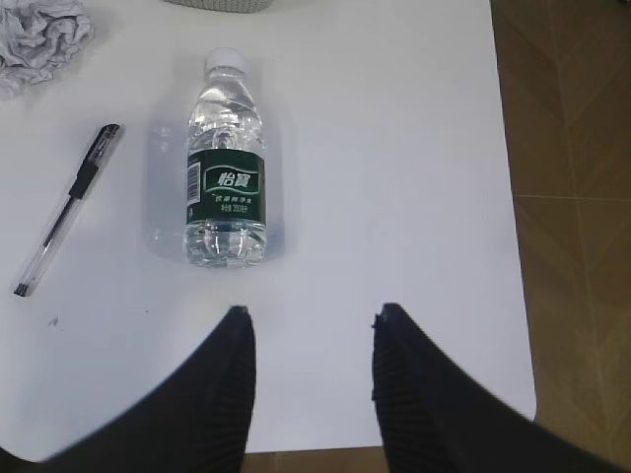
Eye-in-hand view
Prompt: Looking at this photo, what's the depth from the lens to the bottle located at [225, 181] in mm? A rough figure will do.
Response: The depth is 354 mm.

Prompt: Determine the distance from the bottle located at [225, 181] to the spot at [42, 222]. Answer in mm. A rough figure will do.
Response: roughly 151 mm

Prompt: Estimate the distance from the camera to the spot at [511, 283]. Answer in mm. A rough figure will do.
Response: It's about 436 mm away.

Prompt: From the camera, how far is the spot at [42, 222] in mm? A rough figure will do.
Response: About 379 mm.

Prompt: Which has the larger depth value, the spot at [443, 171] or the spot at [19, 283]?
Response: The spot at [443, 171], by depth.

